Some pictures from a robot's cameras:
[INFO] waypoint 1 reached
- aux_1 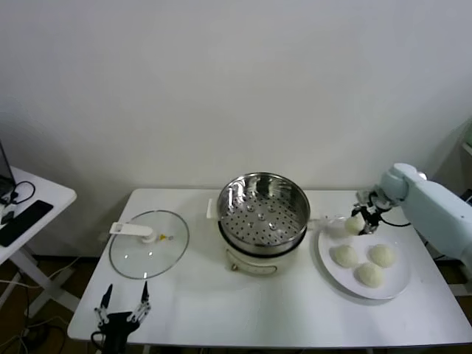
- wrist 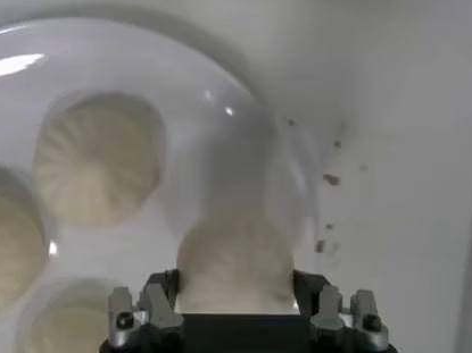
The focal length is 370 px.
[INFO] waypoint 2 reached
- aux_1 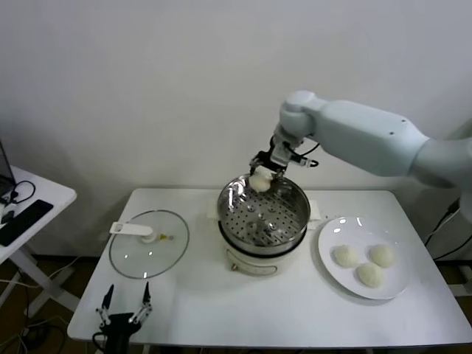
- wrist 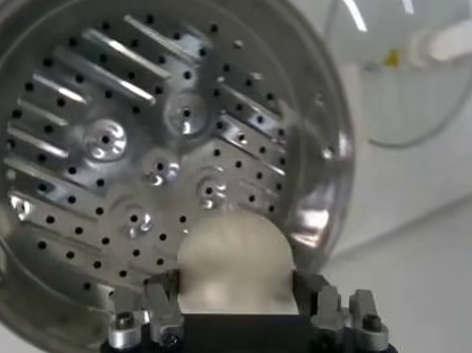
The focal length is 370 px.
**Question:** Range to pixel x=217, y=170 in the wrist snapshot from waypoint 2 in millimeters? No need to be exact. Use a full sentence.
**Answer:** From where the picture was taken, pixel x=217, y=170 in the wrist snapshot from waypoint 2 is about 348 millimeters away.

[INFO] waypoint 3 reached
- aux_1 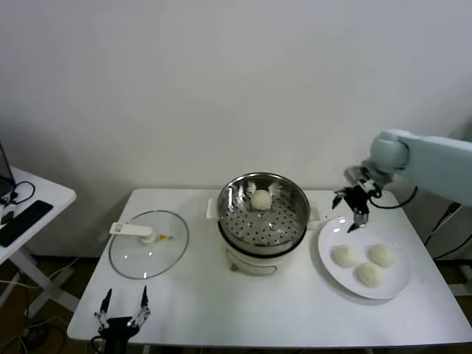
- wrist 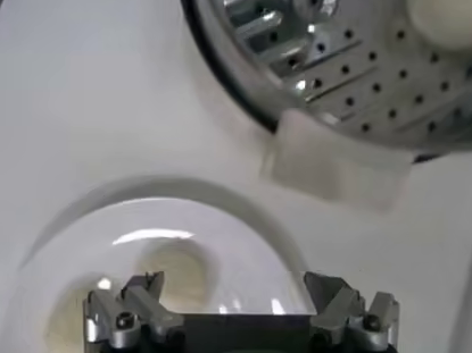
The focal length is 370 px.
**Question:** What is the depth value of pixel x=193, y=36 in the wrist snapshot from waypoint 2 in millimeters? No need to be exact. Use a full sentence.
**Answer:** Along the camera's viewing axis, pixel x=193, y=36 in the wrist snapshot from waypoint 2 is 313 millimeters out.

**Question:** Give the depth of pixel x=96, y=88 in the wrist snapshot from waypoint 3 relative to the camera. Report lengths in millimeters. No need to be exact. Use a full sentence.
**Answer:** The z-distance from the camera to pixel x=96, y=88 in the wrist snapshot from waypoint 3 is 401 millimeters.

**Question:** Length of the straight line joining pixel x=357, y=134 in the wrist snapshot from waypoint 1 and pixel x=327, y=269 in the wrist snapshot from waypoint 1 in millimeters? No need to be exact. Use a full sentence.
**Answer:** The real-world distance between pixel x=357, y=134 in the wrist snapshot from waypoint 1 and pixel x=327, y=269 in the wrist snapshot from waypoint 1 is approximately 129 millimeters.

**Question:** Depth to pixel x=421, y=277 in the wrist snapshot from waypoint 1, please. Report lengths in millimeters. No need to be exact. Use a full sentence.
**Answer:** Judging by eye, pixel x=421, y=277 in the wrist snapshot from waypoint 1 is 379 millimeters from the camera.

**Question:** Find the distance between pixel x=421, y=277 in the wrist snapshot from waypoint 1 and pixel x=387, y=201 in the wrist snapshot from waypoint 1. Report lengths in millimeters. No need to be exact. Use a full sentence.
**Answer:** Between pixel x=421, y=277 in the wrist snapshot from waypoint 1 and pixel x=387, y=201 in the wrist snapshot from waypoint 1, the distance is 89 millimeters.

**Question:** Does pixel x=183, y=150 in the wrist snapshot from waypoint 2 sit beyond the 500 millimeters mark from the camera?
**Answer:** No

